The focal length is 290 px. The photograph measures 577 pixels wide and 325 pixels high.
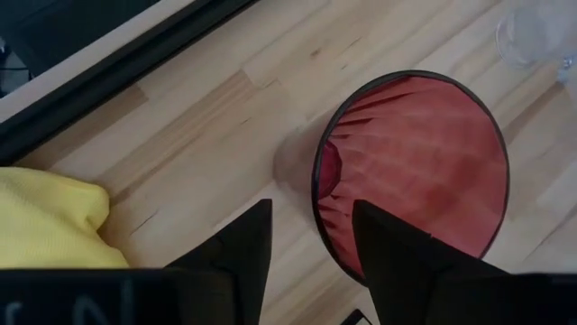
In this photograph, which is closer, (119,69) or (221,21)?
(119,69)

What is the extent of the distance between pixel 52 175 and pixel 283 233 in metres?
0.177

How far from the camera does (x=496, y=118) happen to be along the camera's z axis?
0.310m

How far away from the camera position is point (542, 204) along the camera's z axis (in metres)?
0.330

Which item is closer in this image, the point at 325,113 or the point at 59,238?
the point at 59,238

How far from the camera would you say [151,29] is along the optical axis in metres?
0.223

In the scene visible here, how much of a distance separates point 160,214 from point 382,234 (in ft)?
0.654

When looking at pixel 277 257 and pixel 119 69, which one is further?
pixel 277 257

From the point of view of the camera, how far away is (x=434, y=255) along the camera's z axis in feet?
0.213

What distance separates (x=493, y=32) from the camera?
1.002 ft

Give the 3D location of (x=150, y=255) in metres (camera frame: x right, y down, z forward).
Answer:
(-0.112, 0.072, 0.232)

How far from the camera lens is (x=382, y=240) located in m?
0.083

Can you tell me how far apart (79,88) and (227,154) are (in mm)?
115

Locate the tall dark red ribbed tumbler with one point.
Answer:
(415, 171)

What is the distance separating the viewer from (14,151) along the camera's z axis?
0.662 feet

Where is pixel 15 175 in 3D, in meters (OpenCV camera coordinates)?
(-0.176, 0.007, 0.185)

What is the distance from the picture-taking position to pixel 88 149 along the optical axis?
0.718ft

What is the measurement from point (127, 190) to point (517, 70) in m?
0.403
